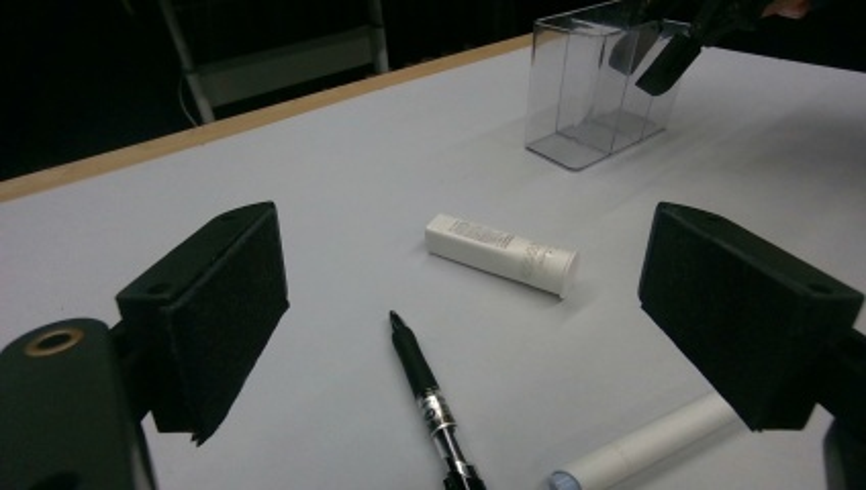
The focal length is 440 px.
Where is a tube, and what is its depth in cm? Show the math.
Pixel: (501, 252)
Edge pixels: (426, 232), (573, 276)
Size in pixels = sqrt((573 - 426)^2 + (276 - 232)^2) = 153 px
Actual size ≈ 8.9 cm
Depth = focal length * actual size / size in pixels = 440 * 8.9 / 153 = 25.6 cm
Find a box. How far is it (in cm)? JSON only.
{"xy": [593, 96], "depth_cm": 31.7}
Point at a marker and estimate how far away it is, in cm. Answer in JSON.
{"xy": [654, 446], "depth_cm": 16.9}
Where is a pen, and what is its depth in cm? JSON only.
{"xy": [425, 393], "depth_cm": 19.2}
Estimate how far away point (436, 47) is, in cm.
258.2
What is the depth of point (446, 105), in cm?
47.2
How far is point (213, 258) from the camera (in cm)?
7.4
